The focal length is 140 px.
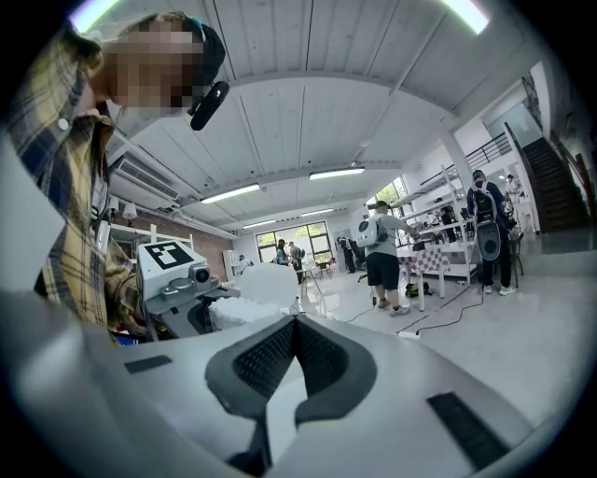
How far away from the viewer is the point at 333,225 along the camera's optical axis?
5.019 metres

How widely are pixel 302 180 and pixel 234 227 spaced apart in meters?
2.929

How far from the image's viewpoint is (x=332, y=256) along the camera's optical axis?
194.85 inches

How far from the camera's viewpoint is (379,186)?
4.022m

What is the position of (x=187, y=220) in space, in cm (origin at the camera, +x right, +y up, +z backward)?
(-270.2, 58.9, -289.5)

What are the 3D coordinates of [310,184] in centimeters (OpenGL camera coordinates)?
(30.8, 156.6, -347.3)

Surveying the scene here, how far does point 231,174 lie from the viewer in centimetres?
238.2

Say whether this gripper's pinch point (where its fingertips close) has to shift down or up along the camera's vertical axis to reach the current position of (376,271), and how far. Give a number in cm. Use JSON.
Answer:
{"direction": "down", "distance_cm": 30.4}

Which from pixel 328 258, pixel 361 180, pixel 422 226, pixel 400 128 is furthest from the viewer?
pixel 328 258

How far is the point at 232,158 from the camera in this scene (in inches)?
78.42

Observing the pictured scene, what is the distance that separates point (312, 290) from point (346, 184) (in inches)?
126.62

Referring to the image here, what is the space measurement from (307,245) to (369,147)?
3480 mm

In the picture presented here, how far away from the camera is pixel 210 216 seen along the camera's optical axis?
3.852 metres

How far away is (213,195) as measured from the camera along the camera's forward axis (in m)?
2.360

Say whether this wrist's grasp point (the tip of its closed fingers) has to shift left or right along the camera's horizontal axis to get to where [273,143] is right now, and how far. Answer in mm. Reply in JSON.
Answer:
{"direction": "left", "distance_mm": 375}

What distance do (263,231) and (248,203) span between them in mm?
1300

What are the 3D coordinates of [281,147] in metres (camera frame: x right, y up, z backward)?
(-0.281, 1.605, -2.061)

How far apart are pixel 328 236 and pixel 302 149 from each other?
3279mm

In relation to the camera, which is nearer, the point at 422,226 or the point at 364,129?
the point at 364,129

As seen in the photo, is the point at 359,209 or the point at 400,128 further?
the point at 359,209

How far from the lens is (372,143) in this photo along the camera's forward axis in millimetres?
2205

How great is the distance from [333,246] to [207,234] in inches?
169.40

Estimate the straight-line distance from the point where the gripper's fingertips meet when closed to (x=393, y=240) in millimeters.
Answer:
1955

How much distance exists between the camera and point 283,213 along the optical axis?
4.626 metres

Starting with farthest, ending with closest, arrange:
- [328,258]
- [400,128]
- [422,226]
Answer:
[328,258], [422,226], [400,128]

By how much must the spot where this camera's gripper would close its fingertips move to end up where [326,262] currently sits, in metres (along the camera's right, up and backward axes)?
(0.993, -0.582, -4.826)
